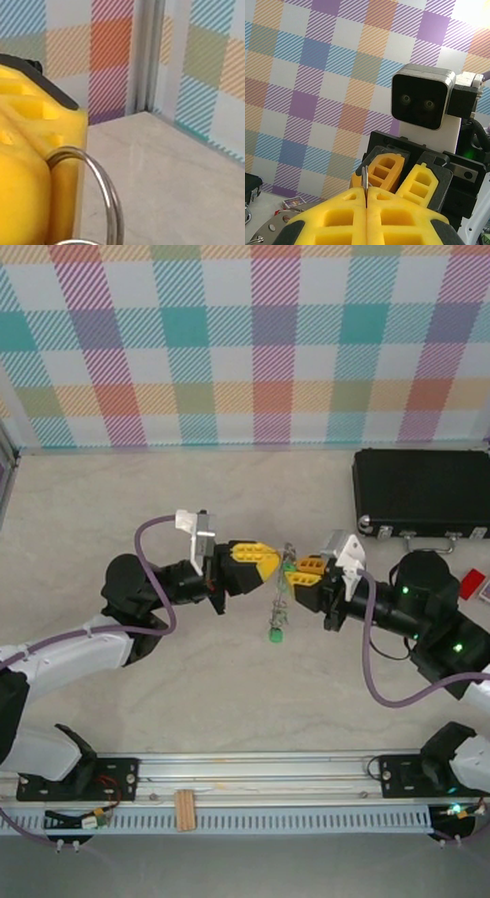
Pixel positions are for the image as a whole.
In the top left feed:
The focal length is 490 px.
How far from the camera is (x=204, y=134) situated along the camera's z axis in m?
0.886

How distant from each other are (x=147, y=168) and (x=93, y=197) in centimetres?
11.8

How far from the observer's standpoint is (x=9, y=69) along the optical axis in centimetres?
12.8

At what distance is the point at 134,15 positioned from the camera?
3.007ft

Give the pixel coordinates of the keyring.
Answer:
[121, 224]

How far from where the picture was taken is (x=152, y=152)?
0.801 m

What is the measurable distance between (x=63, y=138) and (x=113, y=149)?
2.297 ft

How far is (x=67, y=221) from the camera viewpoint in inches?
3.34

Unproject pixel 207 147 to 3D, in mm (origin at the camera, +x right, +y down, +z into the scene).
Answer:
(134, 42, 825)

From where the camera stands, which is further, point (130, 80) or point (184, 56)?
point (130, 80)

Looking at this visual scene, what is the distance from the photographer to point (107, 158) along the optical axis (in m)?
0.775

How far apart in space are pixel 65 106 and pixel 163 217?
21.64 inches

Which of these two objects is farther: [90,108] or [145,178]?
[90,108]

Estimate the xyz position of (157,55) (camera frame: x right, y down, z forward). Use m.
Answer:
(0.060, -0.121, 0.944)

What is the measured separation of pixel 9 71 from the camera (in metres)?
0.126

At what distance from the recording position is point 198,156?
31.38 inches

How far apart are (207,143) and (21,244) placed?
0.815 metres

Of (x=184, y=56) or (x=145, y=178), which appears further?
(x=184, y=56)
